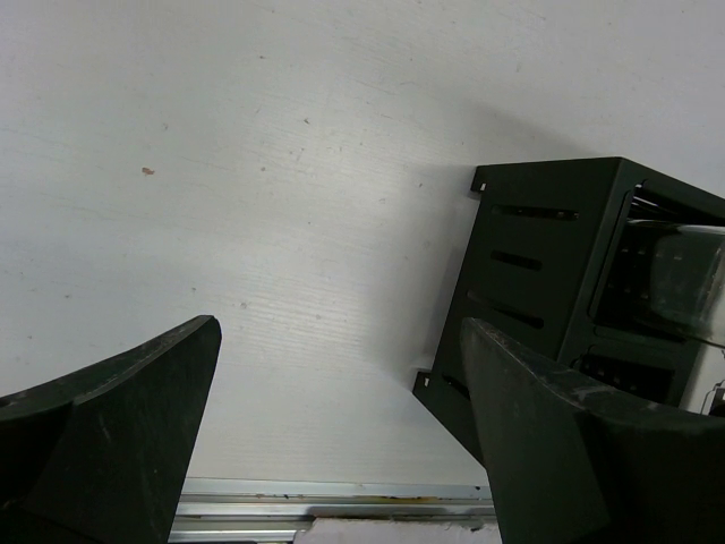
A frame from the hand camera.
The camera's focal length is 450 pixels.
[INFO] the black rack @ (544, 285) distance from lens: 25 centimeters
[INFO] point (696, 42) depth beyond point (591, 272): 15 centimeters
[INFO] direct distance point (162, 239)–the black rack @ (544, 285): 24 centimeters
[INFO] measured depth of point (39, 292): 27 centimeters
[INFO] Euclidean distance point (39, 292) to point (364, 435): 25 centimeters
